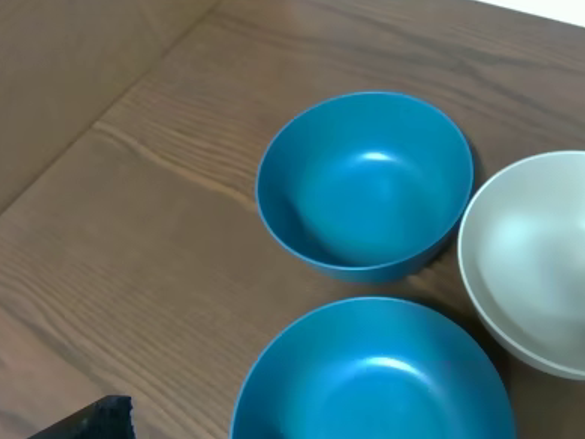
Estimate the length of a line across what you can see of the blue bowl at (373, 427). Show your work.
Actual span ≈ 16.7 cm
Edge pixels: (235, 407), (508, 407)
Span in pixels = 508 − 235 = 273 px
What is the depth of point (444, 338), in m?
0.322
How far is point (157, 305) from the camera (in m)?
0.416
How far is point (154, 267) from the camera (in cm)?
43.5
